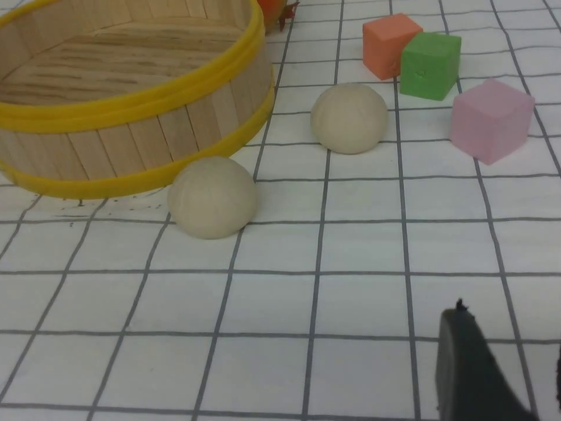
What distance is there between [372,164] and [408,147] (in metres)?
0.03

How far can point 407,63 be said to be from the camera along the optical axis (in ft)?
1.27

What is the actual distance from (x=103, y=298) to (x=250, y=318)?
9.2 cm

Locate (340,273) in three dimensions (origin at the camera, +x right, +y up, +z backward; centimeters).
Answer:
(3.2, -3.4, -28.2)

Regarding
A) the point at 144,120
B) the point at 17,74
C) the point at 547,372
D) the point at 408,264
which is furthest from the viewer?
the point at 17,74

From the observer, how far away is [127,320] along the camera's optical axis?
29.2 centimetres

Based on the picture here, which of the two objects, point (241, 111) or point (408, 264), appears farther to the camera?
point (241, 111)

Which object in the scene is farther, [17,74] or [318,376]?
[17,74]

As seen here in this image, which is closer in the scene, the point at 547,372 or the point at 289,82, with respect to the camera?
the point at 547,372

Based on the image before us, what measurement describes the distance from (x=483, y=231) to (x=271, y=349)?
0.13 m

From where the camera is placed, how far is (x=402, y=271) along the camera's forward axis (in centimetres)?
27.4

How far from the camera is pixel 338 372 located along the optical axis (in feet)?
0.79

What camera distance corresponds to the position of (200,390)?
9.82 inches

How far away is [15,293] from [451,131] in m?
0.29

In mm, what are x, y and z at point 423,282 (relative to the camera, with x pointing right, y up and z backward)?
(73, -36, -265)

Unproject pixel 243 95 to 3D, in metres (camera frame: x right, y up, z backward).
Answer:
(-0.025, 0.079, -0.367)

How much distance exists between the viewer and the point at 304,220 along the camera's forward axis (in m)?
0.32

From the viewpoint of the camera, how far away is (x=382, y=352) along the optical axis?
0.24 meters

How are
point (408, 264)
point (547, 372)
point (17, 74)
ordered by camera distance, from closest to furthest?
point (547, 372)
point (408, 264)
point (17, 74)

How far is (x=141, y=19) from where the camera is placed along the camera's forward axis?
19.35 inches

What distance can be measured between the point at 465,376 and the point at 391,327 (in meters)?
0.17

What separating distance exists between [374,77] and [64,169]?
0.24 m

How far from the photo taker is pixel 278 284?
286 mm
